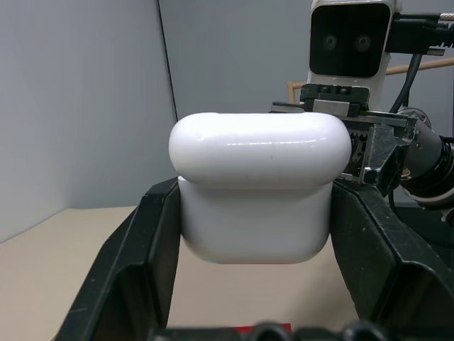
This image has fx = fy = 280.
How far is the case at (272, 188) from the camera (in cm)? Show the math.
Actual span ~ 4.7 cm
Endpoints: (180, 189), (331, 188)
Span in pixels = sqrt((331 - 180)**2 + (189 - 188)**2) = 151 px
Distance from the camera = focal length * actual span / span in pixels = 280 * 4.7 / 151 = 8.7 cm
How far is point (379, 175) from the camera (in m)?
0.10
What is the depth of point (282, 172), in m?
0.07
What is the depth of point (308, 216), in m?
0.09
